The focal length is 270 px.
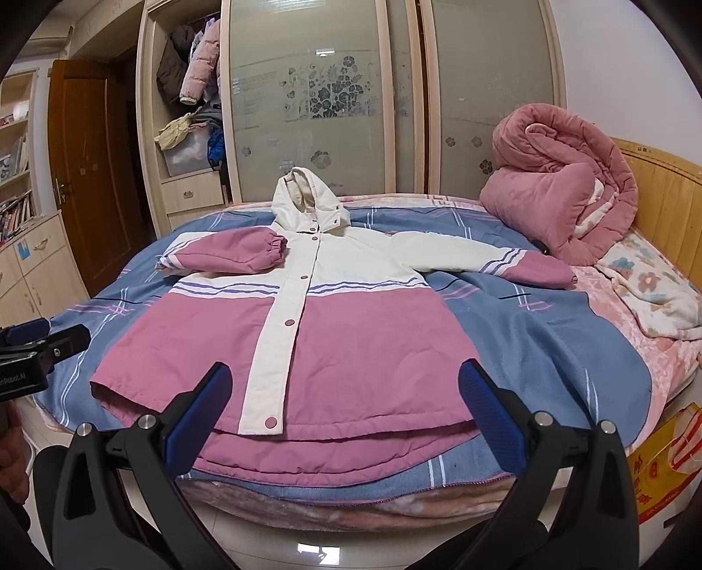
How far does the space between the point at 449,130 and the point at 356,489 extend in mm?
1377

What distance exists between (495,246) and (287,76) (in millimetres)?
1148

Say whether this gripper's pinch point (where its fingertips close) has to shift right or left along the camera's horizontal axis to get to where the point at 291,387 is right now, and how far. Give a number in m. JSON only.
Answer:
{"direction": "left", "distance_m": 0.069}

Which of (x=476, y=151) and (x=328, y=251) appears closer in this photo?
(x=328, y=251)

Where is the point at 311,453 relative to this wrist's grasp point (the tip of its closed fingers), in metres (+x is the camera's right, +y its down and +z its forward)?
(-0.040, 0.147, 0.124)

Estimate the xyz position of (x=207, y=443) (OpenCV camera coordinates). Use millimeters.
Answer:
(-165, 186, 249)

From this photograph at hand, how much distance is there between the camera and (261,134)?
3.653ft

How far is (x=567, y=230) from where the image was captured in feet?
1.938

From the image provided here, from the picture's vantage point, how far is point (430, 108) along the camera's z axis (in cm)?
103.2

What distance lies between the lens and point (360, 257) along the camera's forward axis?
0.608 m

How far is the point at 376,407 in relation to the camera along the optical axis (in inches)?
10.86

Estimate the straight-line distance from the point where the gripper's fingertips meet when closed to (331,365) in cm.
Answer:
21.0

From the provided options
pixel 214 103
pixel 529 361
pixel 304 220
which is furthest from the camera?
pixel 214 103

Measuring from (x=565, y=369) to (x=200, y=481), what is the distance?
52.6 centimetres

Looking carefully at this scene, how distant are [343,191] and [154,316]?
106.7 cm

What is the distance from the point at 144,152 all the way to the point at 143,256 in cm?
87.9

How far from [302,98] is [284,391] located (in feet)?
4.076

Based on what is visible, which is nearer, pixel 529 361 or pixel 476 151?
pixel 529 361

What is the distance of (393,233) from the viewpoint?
73.2 cm

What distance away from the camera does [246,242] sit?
57.8 centimetres

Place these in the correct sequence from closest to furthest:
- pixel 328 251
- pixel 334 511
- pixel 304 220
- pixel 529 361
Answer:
pixel 334 511 < pixel 529 361 < pixel 328 251 < pixel 304 220

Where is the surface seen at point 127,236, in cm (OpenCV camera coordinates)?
(-194.7, -43.7, 178.2)

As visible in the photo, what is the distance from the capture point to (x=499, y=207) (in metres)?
0.861

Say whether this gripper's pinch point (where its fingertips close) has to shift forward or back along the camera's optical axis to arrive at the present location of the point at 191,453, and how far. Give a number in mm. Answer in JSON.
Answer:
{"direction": "back", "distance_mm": 62}

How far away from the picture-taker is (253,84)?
0.971 meters

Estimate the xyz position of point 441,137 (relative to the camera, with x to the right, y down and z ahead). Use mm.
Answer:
(453, -718, 1103)

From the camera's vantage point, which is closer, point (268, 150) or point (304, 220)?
point (304, 220)
